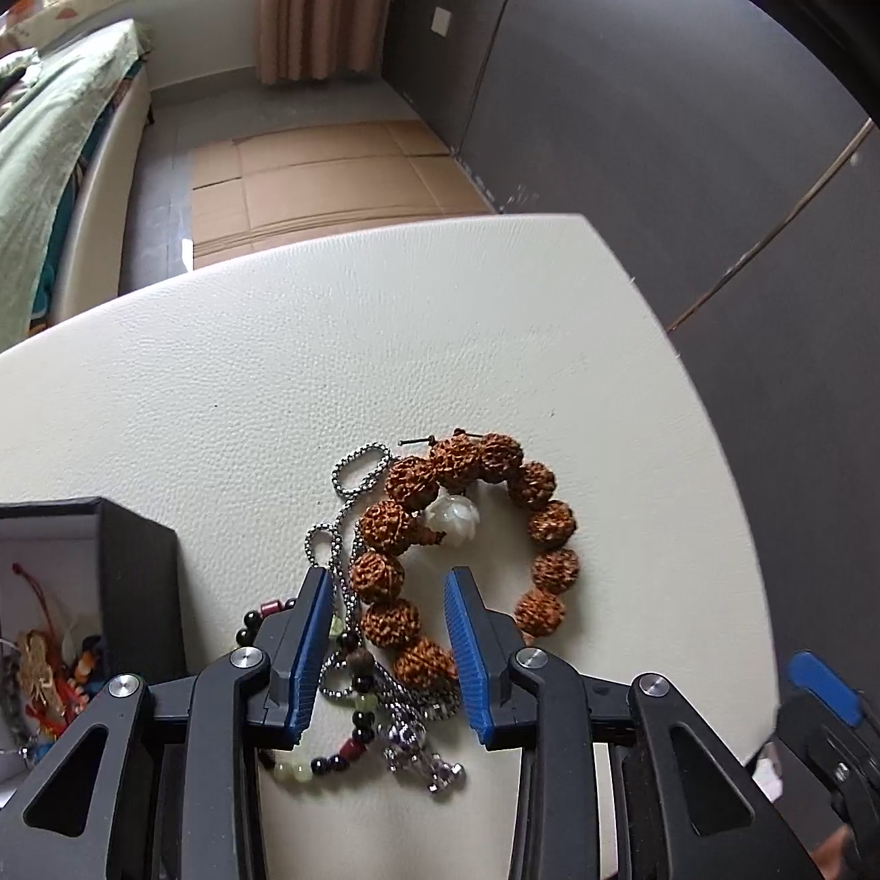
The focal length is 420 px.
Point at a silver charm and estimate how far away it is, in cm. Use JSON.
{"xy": [417, 744], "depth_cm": 12.8}
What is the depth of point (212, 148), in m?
0.827
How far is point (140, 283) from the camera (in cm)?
67.9
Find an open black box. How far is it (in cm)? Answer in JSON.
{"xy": [138, 581], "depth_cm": 10.6}
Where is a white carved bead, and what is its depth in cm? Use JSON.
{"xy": [453, 518], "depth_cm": 14.4}
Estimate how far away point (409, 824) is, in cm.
12.0
